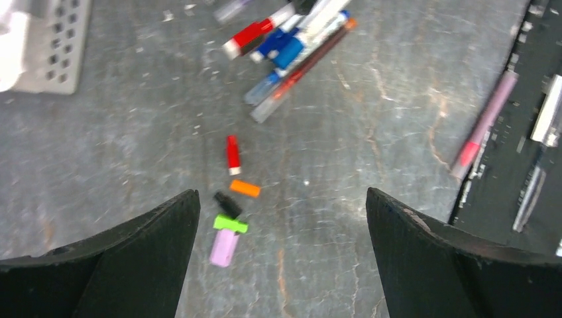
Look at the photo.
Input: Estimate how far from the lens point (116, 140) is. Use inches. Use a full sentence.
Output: The distance from the camera to point (116, 140) is 12.2 in.
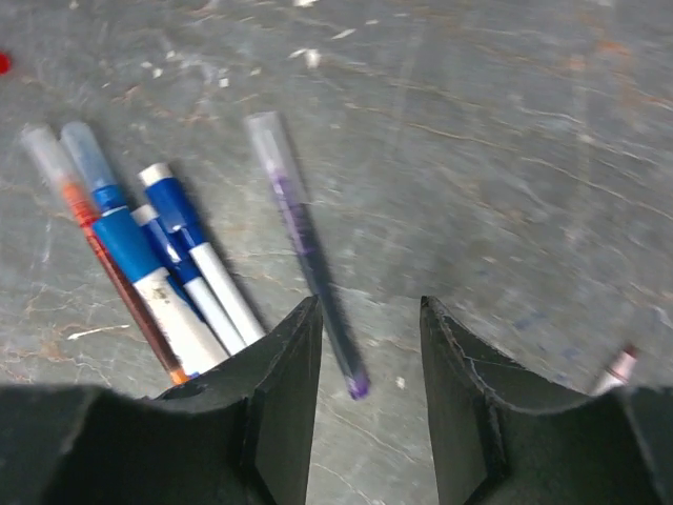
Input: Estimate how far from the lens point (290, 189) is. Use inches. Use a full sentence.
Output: The distance from the camera to point (290, 189) is 8.2 in.
